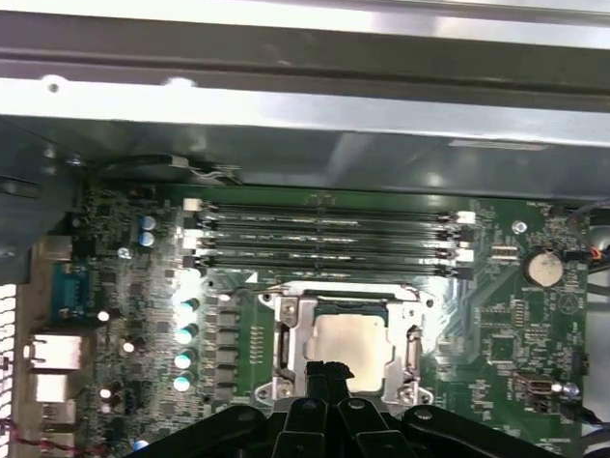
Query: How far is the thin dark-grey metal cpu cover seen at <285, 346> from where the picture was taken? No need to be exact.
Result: 21 cm
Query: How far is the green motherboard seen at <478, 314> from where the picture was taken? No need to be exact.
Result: 22 cm
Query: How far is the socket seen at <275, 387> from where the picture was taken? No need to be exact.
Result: 21 cm
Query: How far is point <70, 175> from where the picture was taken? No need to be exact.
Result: 17 cm
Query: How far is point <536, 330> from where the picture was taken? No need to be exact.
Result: 23 cm
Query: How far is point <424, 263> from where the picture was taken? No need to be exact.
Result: 22 cm
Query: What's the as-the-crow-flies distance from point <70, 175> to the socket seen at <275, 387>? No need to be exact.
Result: 15 cm
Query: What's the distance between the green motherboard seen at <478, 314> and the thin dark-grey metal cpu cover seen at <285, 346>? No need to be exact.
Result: 11 cm
